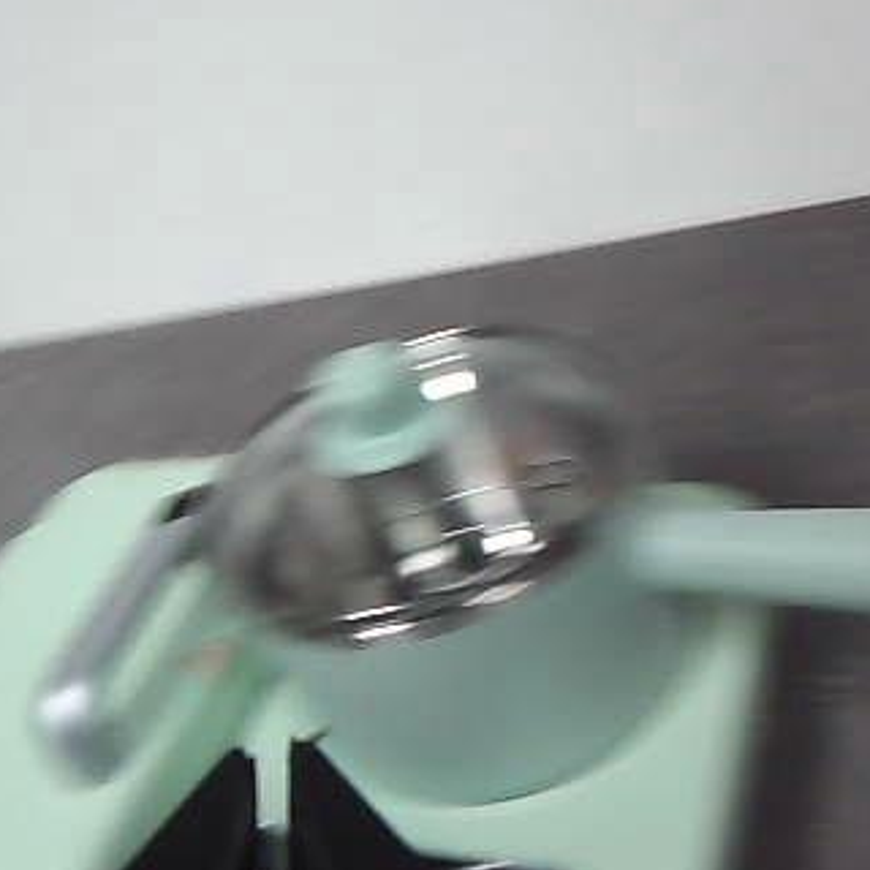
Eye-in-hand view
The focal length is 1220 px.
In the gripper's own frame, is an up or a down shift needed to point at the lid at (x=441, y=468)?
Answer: down
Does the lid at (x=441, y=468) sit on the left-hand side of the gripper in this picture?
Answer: No
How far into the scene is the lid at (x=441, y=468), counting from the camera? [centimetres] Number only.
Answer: 40.7
